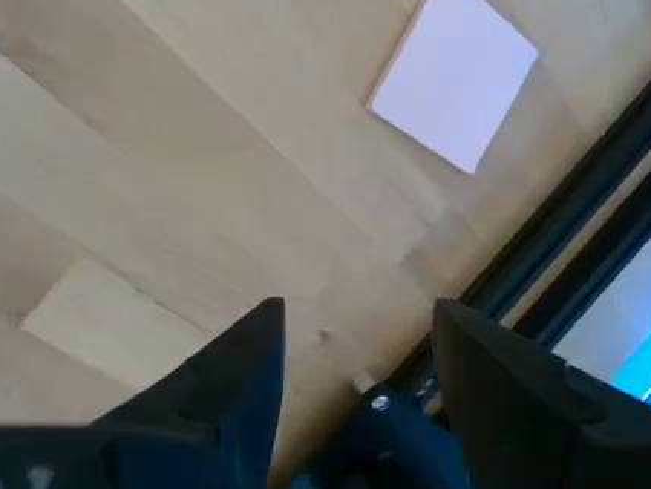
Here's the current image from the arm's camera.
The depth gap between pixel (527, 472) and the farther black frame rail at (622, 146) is 9.2 inches.
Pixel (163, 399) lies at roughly 2.5 inches from the camera.
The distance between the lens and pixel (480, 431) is 3.3 inches.
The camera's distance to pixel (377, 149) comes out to 10.3 inches.
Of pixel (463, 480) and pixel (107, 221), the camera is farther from pixel (463, 480).
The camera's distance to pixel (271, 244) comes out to 10.1 inches.
